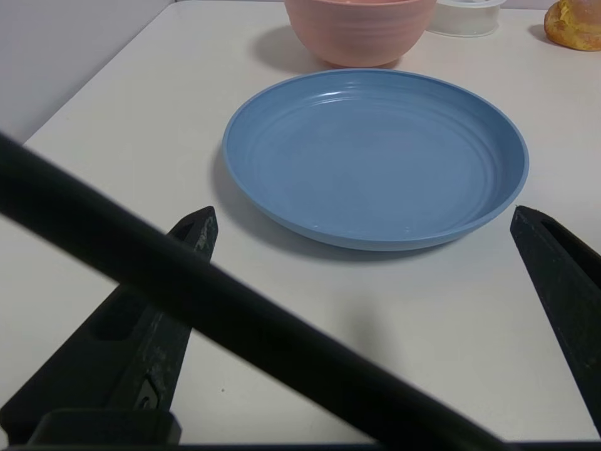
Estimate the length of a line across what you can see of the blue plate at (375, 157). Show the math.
Real size ≈ 19.5 cm
Edge pixels: (225, 160), (528, 160)
Size in pixels = 528 - 225 = 303 px
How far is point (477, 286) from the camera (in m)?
0.219
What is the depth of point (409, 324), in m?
0.202
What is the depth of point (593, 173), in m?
0.291
